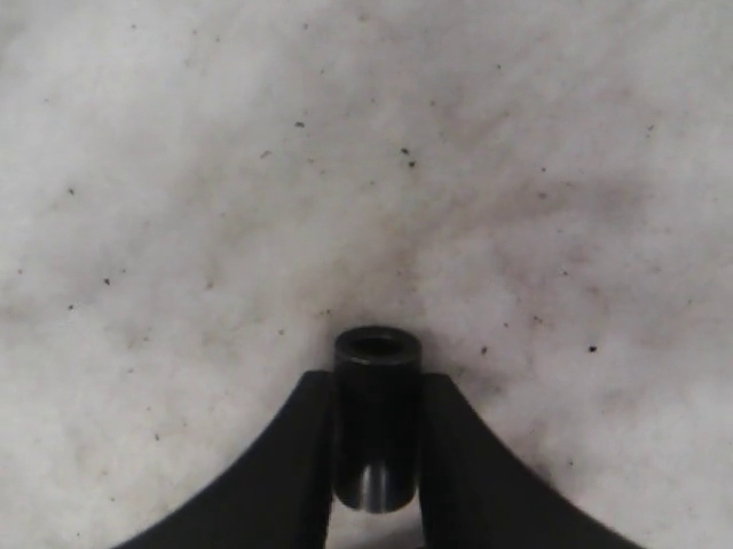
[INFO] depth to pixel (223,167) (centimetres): 11.6
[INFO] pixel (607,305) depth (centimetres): 12.5
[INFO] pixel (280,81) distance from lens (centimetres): 11.1
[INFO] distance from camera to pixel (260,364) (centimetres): 12.8
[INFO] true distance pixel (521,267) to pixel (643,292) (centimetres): 2.7
